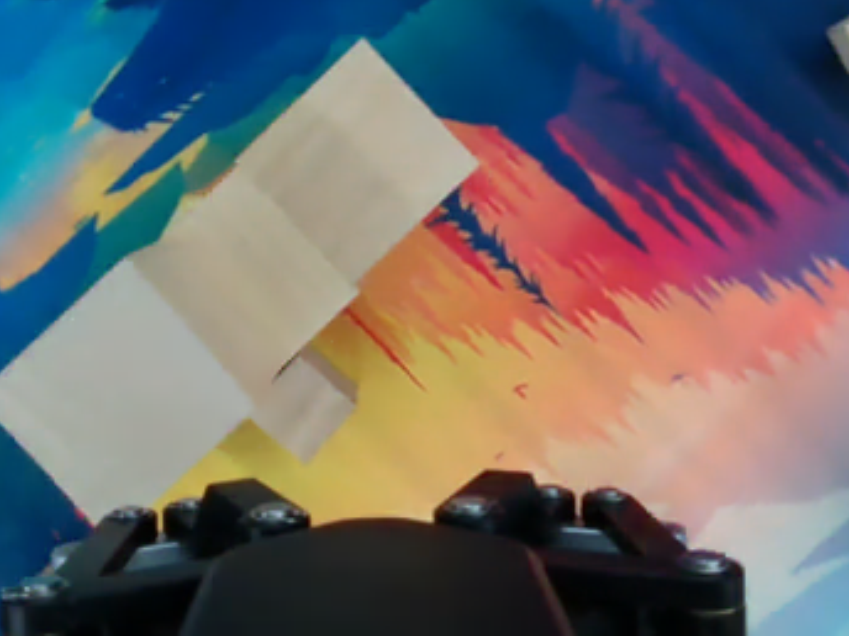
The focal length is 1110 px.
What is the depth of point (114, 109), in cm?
45.9
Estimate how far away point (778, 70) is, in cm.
47.1
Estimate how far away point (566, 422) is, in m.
0.474
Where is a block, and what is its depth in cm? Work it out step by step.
Location: (356, 163)
Opposite edges: (296, 104), (418, 226)
Size in pixels = √((418 − 296)² + (226 − 104)²) = 173 px
Physical size ≈ 6.3 cm
Distance from the camera = focal length × physical size / size in pixels = 1110 × 6.3 / 173 = 40.4 cm
